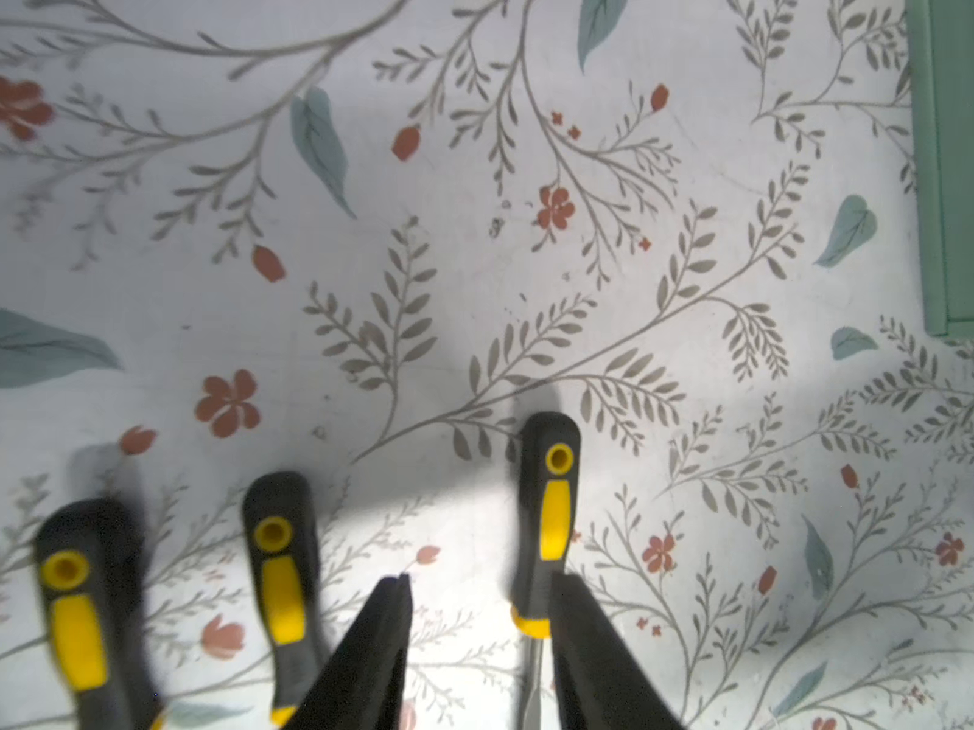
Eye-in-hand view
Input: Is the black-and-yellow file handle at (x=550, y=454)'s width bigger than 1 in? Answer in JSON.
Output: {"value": false}
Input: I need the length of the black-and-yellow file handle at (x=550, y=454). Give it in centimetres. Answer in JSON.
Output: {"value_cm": 6.4}
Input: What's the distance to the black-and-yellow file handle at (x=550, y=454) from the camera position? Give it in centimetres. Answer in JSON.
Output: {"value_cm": 11.2}
